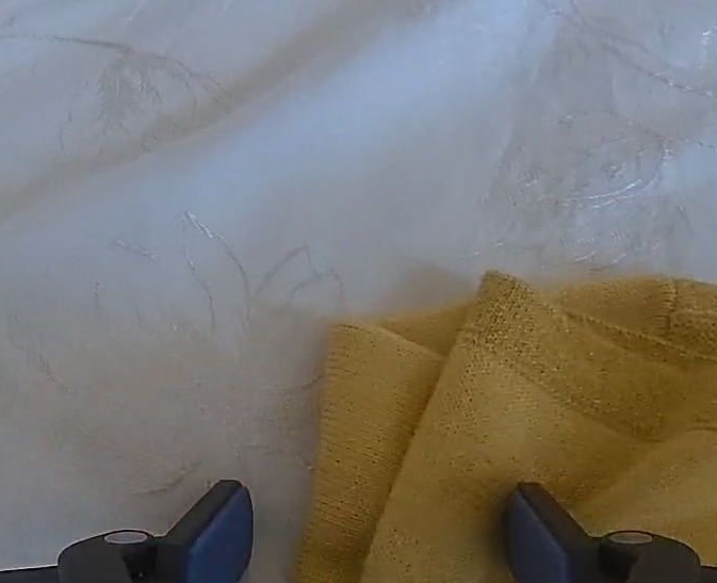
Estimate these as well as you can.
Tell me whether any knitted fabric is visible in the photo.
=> Yes, there is knitted fabric in view.
How far back from the lens is the spot at (484, 50), in inches?
=> 8.8 inches
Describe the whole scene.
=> A mustard-yellow knitted garment or cloth lies folded at the lower right on a pale, shiny fabric with a faint leafy pattern. Two dark gripper fingers with blue pads reach in from the bottom edge, one on the left and one over the yellow fabric.
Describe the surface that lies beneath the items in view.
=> It is a pale, slightly shiny fabric with a stitched, plant-like pattern.
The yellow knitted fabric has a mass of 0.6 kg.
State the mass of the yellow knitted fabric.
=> The yellow knitted fabric has a mass of 0.6 kg.
